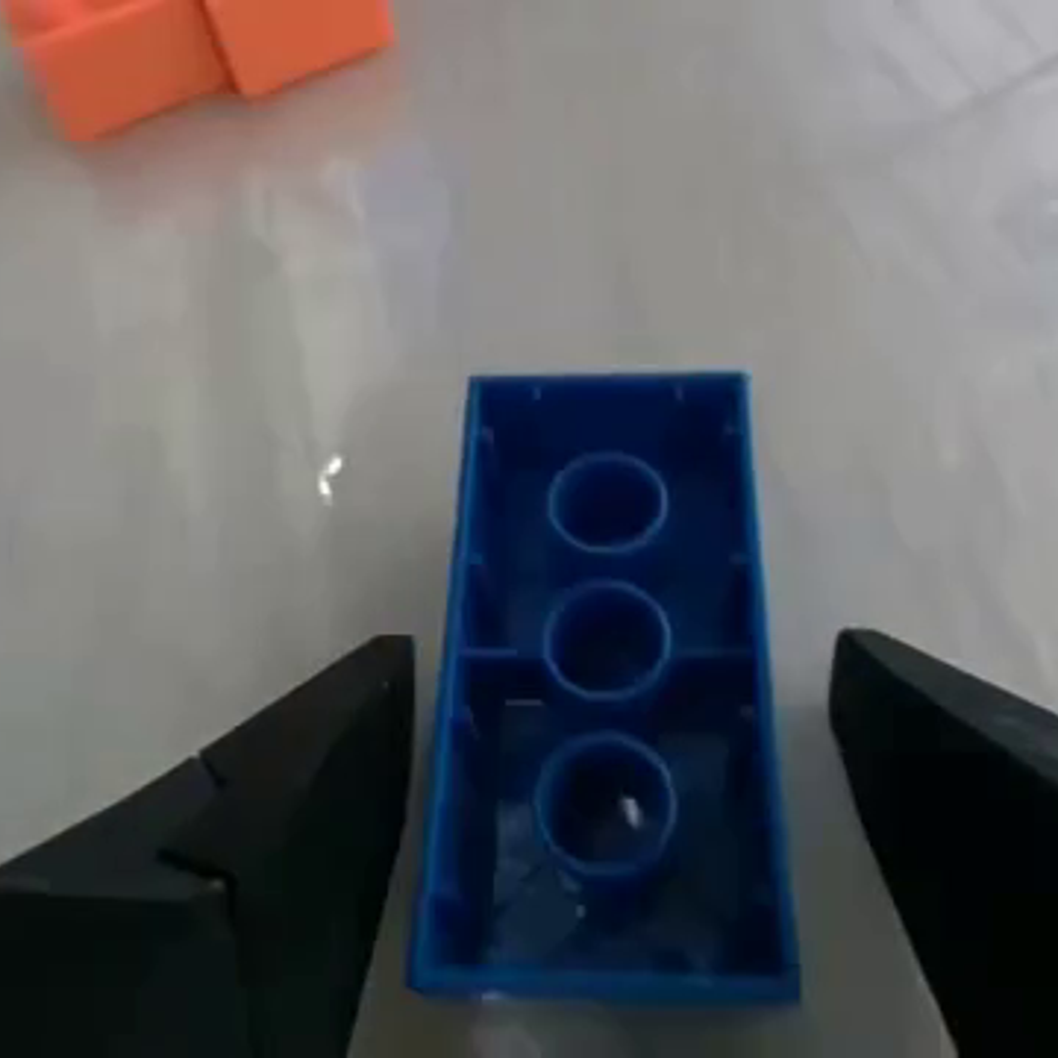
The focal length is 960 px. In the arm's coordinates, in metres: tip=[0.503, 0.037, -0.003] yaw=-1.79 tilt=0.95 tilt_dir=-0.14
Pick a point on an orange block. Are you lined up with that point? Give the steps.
Orange block: pixel (124, 60)
Going straight down, the gripper lands at: (650, 680)
Offset right in the picture: about -0.087 m
Offset up in the picture: about 0.117 m
Picture right, in the arm's axes = (cos(yaw), sin(yaw)) = (cos(-1.79), sin(-1.79)) = (-0.217, -0.976)
Picture up, in the arm's axes = (-sin(yaw), cos(yaw)) = (0.976, -0.217)
Move = offset right * picture right + offset up * picture up = -0.087 * (-0.217, -0.976) + 0.117 * (0.976, -0.217) = (0.133, 0.060) m
Target = tip + move = (0.503, 0.037) + (0.133, 0.060) = (0.636, 0.097) m
Distance to move = sqrt(0.133^2 + 0.060^2) = 0.146 m
Lined up (within 0.02 m)? 0.146 >= 0.02, so no
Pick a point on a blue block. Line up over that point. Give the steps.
Blue block: pixel (606, 897)
Going straight down, the gripper lands at: (650, 680)
Offset right in the picture: about -0.006 m
Offset up in the picture: about -0.025 m
Picture right, in the arm's axes = (cos(yaw), sin(yaw)) = (cos(-1.79), sin(-1.79)) = (-0.217, -0.976)
Picture up, in the arm's axes = (-sin(yaw), cos(yaw)) = (0.976, -0.217)
Move = offset right * picture right + offset up * picture up = -0.006 * (-0.217, -0.976) + (-0.025) * (0.976, -0.217) = (-0.023, 0.011) m
Target = tip + move = (0.503, 0.037) + (-0.023, 0.011) = (0.480, 0.048) m
Distance to move = sqrt((-0.023)^2 + 0.011^2) = 0.025 m
Lined up before the move (within 0.02 m)? 0.025 >= 0.02, so no
